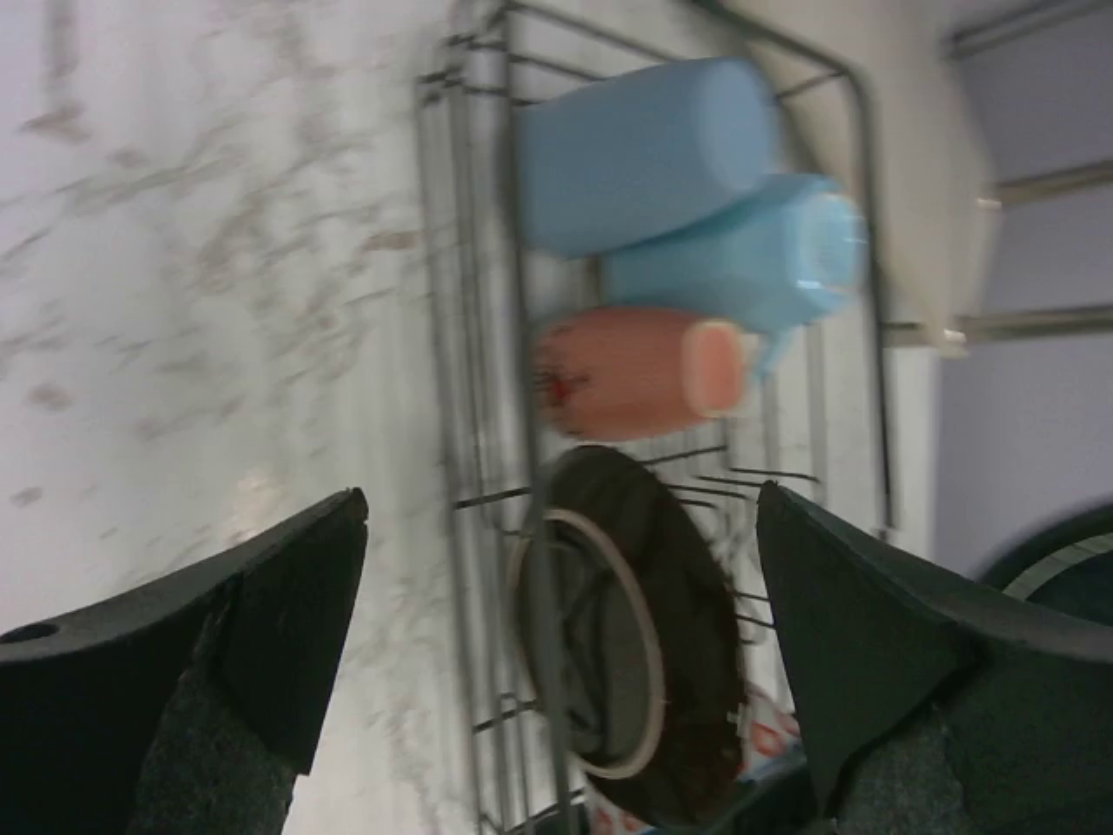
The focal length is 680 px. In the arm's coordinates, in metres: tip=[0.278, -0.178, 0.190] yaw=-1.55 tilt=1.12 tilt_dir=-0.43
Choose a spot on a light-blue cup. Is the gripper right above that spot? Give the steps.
Light-blue cup: at (632, 157)
Going straight down, the gripper lands at: (274, 488)
Gap right in the picture ≈ 0.105 m
Gap up in the picture ≈ 0.135 m
Picture right, in the arm's axes = (cos(yaw), sin(yaw)) = (cos(-1.55), sin(-1.55)) = (0.021, -1.000)
Picture up, in the arm's axes = (-sin(yaw), cos(yaw)) = (1.000, 0.021)
Move = gap right × picture right + gap up × picture up = 0.105 × (0.021, -1.000) + 0.135 × (1.000, 0.021) = (0.137, -0.102) m
Target = tip + move = (0.278, -0.178) + (0.137, -0.102) = (0.415, -0.280) m
Length of the move = √(0.137² + (-0.102)²) = 0.171 m
Lined up (within 0.02 m)? 0.171 ≥ 0.02, so no
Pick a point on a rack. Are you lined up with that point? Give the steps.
Rack: at (543, 47)
Going straight down, the gripper lands at: (274, 488)
Gap right in the picture ≈ 0.131 m
Gap up in the picture ≈ 0.235 m
Picture right, in the arm's axes = (cos(yaw), sin(yaw)) = (cos(-1.55), sin(-1.55)) = (0.021, -1.000)
Picture up, in the arm's axes = (-sin(yaw), cos(yaw)) = (1.000, 0.021)
Move = gap right × picture right + gap up × picture up = 0.131 × (0.021, -1.000) + 0.235 × (1.000, 0.021) = (0.238, -0.126) m
Target = tip + move = (0.278, -0.178) + (0.238, -0.126) = (0.516, -0.304) m
Length of the move = √(0.238² + (-0.126)²) = 0.269 m
Lined up (within 0.02 m)? 0.269 ≥ 0.02, so no
